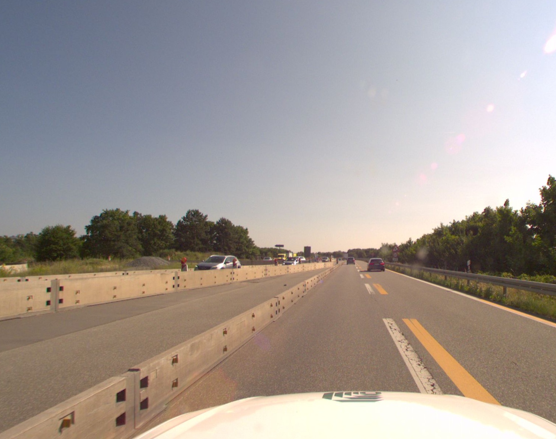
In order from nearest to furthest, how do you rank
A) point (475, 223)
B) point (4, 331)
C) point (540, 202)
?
point (4, 331), point (540, 202), point (475, 223)

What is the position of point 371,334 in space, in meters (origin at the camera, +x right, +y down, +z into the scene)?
(1.79, 2.15, 6.47)

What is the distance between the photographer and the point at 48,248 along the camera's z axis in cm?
8824

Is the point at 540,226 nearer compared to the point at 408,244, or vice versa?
the point at 540,226

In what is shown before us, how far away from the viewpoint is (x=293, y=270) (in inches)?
1385

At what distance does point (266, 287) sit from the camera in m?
18.3

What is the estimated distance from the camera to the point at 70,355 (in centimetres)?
618

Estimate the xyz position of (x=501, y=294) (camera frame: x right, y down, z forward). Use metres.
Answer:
(7.57, 2.48, 10.82)

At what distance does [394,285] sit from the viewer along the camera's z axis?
18.0 metres

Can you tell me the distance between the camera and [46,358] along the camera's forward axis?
237 inches

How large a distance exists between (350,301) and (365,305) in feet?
4.57

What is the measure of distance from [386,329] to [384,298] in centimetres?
553

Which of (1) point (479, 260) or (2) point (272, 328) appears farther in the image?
(1) point (479, 260)

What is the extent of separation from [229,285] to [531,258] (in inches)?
661

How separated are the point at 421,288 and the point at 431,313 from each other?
24.8ft

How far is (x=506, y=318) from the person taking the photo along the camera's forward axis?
7539mm

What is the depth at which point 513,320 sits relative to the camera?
7.30 metres

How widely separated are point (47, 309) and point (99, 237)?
71543 millimetres

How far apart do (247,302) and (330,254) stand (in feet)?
146

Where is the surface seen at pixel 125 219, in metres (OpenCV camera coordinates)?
(-30.36, 0.50, 82.91)

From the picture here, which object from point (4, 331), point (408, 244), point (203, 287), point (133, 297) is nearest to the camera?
point (4, 331)

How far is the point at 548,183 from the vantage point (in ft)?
64.7
